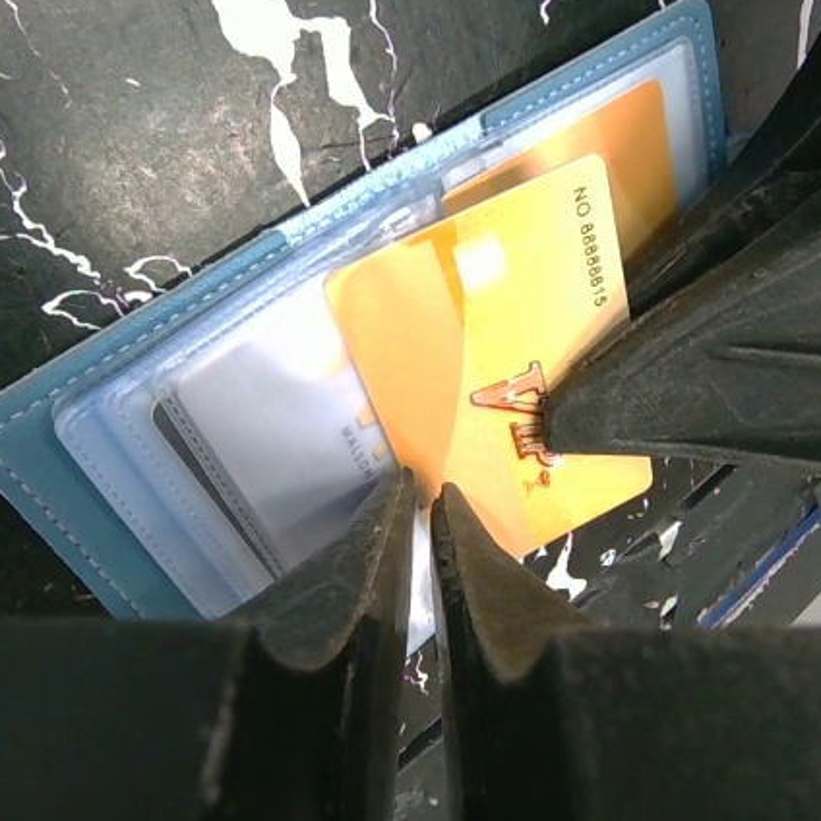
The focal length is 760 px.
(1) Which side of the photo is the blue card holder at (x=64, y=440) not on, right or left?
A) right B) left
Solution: A
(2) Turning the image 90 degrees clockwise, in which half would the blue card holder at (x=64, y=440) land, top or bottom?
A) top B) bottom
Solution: A
